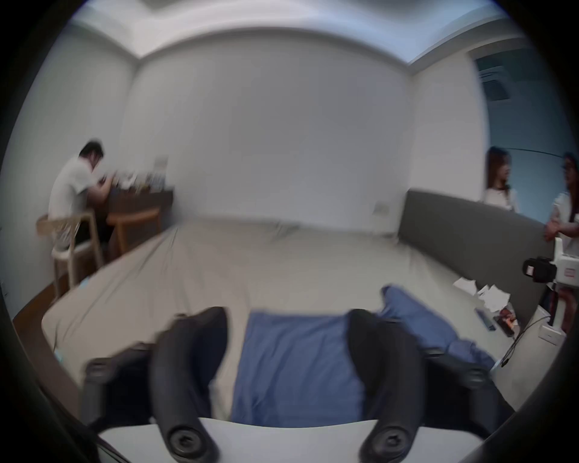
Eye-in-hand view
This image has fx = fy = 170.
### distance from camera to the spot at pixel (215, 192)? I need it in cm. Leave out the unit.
138

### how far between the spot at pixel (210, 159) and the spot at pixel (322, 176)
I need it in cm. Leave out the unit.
99

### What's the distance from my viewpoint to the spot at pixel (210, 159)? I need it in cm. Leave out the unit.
130

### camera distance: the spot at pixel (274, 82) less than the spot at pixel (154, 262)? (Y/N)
N

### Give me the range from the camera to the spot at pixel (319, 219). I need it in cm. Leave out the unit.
150

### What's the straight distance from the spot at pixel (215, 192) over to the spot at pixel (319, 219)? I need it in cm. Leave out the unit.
94

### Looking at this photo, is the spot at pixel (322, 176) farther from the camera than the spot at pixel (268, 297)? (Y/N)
Y

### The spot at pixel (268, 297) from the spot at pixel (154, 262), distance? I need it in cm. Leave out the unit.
66

